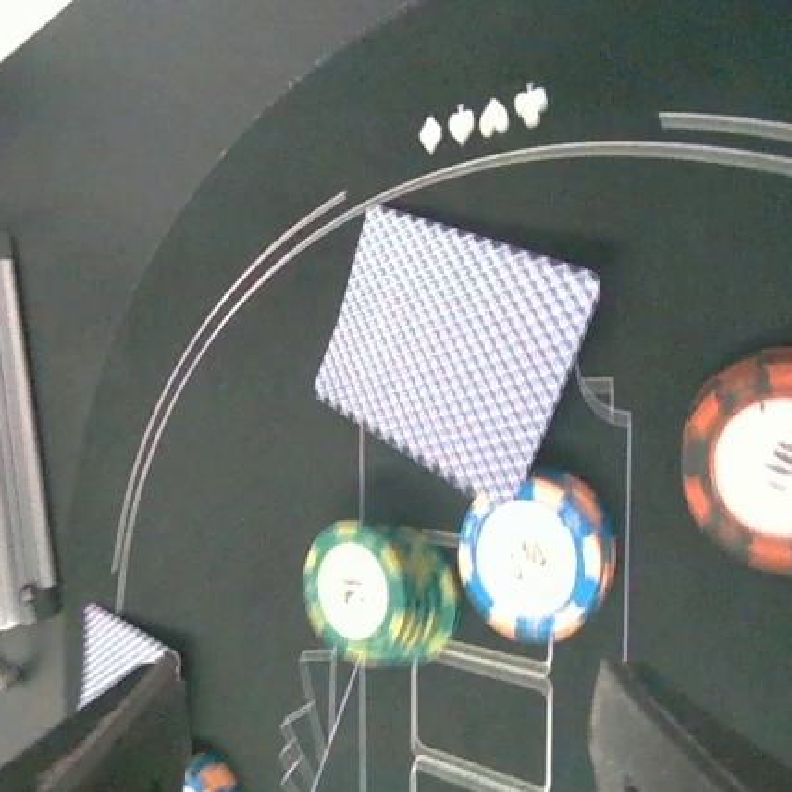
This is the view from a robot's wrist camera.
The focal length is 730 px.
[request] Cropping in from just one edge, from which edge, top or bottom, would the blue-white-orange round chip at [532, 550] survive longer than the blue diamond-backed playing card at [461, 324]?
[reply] top
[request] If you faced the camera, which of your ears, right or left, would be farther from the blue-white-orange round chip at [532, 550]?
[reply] right
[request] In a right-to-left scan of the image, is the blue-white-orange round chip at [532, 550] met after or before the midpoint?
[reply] before
